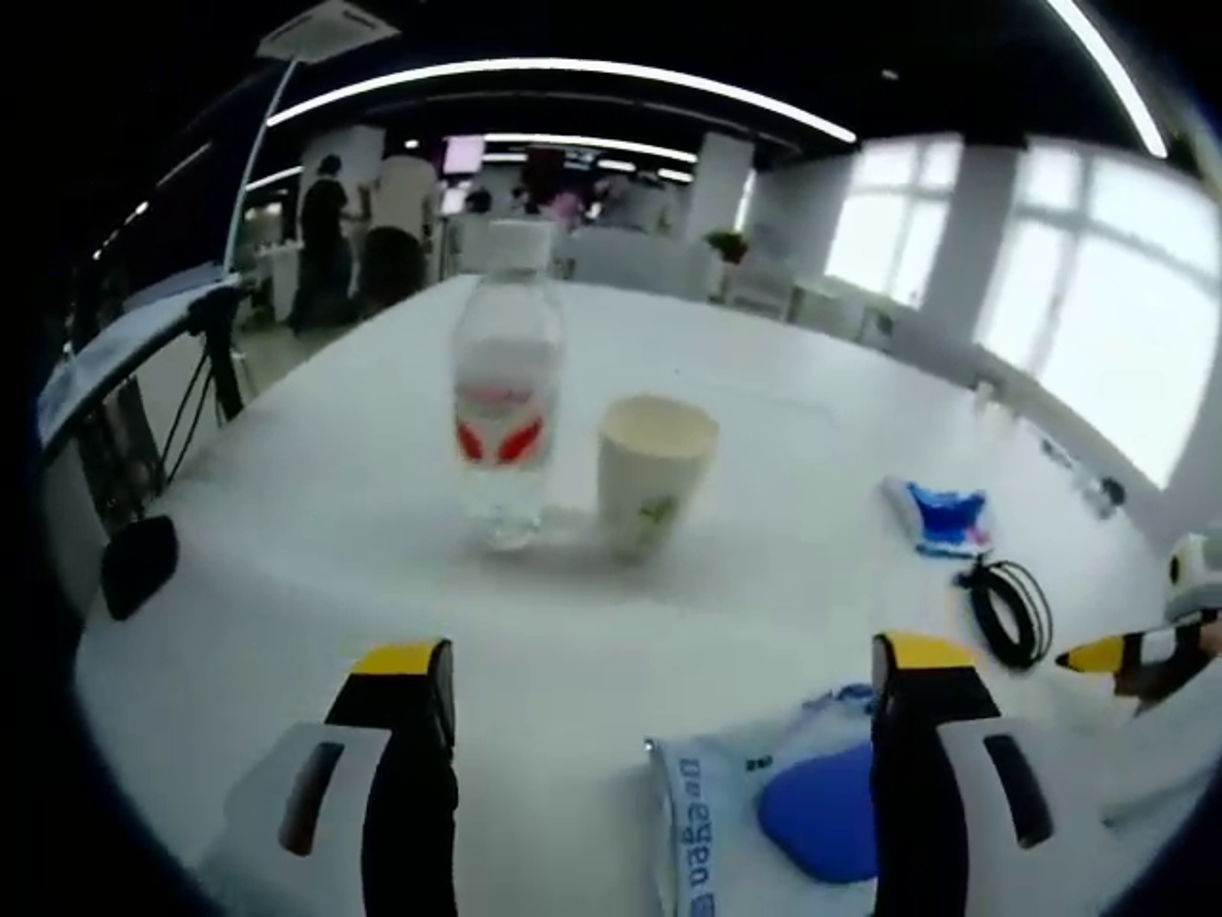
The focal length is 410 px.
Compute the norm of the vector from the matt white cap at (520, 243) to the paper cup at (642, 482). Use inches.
5.0 inches

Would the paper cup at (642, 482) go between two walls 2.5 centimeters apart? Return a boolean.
False

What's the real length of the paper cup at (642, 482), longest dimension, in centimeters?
9.4 centimeters

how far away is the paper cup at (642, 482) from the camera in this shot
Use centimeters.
20.5 centimeters

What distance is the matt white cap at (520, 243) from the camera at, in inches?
5.7 inches

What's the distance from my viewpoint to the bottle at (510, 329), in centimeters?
16.0 centimeters

